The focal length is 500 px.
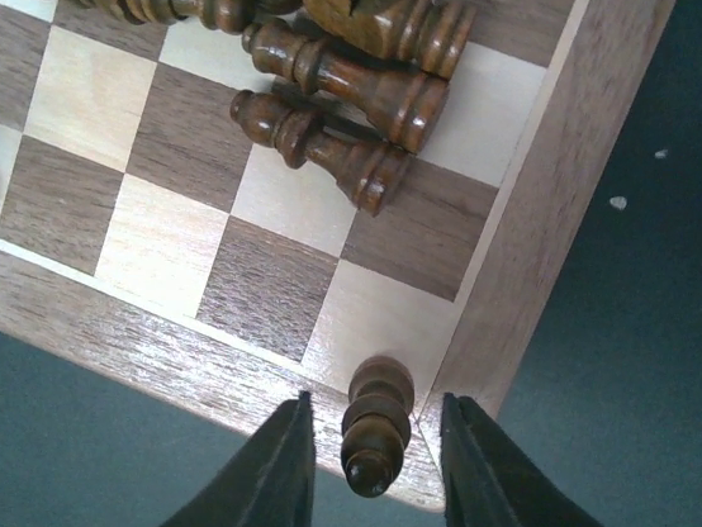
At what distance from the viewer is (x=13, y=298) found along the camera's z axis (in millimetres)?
140

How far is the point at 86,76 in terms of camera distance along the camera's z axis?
0.423ft

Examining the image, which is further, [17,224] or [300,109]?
[17,224]

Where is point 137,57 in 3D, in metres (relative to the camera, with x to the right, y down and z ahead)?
(-0.055, -0.053, 0.126)

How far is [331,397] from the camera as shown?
0.131 meters

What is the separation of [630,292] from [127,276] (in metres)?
0.142

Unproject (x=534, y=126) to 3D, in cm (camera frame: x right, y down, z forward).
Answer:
(4.4, -3.3, 11.6)

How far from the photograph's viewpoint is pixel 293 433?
0.075m

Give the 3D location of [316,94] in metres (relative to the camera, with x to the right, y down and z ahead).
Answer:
(-0.008, -0.042, 0.121)

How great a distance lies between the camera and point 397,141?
0.357 feet

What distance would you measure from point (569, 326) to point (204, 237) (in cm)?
10.7

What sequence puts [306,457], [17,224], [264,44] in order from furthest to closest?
1. [17,224]
2. [264,44]
3. [306,457]

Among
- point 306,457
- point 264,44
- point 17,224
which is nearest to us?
point 306,457

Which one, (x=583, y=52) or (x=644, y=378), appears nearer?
(x=583, y=52)

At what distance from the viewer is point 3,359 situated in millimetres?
170

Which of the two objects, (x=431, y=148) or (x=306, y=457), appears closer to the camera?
(x=306, y=457)

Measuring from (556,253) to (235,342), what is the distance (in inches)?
3.35

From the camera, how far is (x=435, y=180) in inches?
4.74

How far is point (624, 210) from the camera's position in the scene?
0.139 m

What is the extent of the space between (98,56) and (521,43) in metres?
0.106

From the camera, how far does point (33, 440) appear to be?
6.80 inches

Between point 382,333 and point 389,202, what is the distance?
0.110 feet

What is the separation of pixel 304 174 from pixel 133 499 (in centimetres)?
12.9
